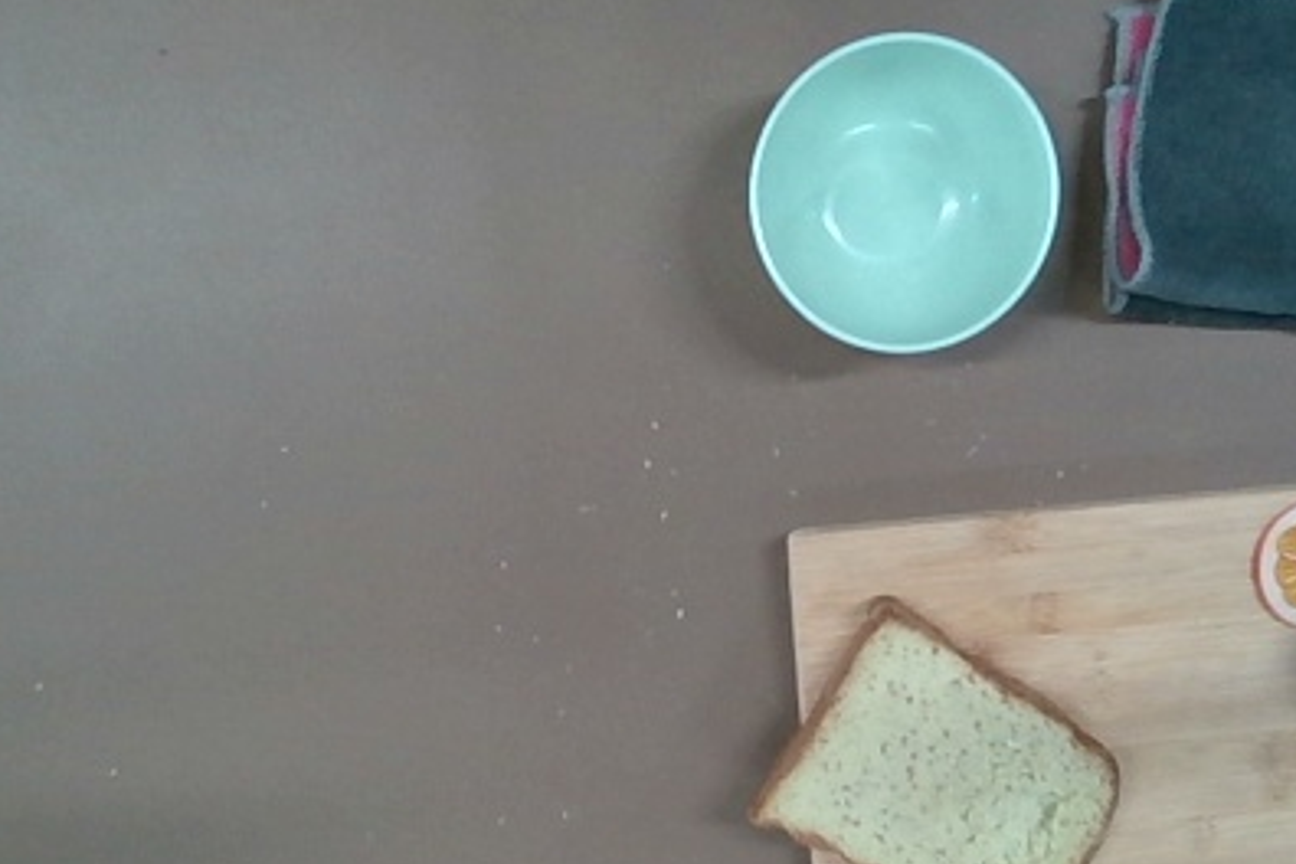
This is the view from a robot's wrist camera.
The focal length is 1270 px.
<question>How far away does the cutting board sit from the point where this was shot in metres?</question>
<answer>It's roughly 0.561 metres from the lens.</answer>
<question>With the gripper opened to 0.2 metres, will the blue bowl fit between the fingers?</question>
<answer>Yes</answer>
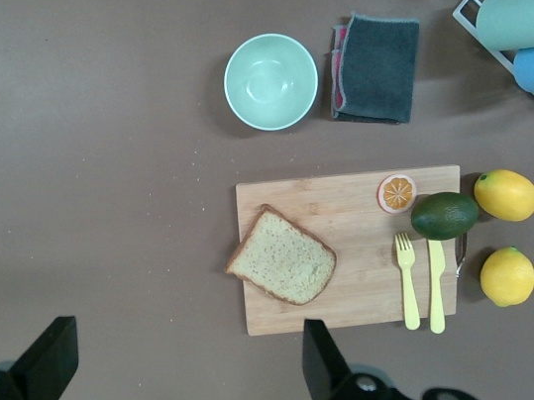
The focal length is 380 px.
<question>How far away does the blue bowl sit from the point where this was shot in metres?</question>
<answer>It's roughly 0.524 metres from the lens.</answer>
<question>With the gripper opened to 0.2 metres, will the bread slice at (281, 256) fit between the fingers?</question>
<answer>Yes</answer>
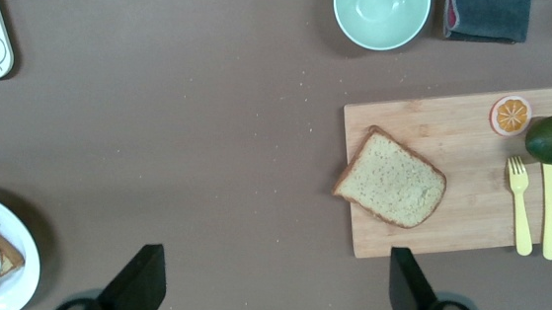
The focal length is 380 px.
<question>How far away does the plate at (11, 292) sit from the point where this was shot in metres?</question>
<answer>It's roughly 0.599 metres from the lens.</answer>
